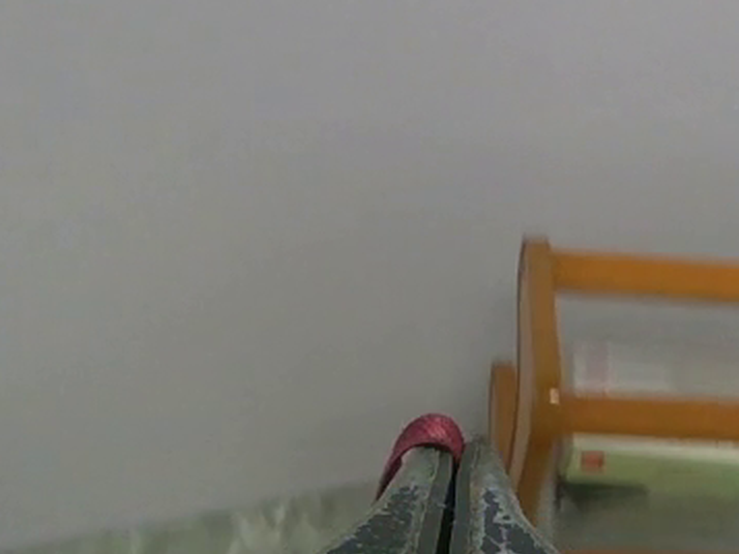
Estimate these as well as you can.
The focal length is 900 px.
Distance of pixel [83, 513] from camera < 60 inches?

Yes

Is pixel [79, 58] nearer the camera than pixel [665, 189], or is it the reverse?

Pixel [79, 58]

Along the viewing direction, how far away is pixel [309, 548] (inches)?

24.9 inches

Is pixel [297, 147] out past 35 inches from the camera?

No

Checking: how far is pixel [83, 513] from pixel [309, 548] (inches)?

6.2 inches

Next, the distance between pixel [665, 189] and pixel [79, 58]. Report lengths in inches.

13.2 inches

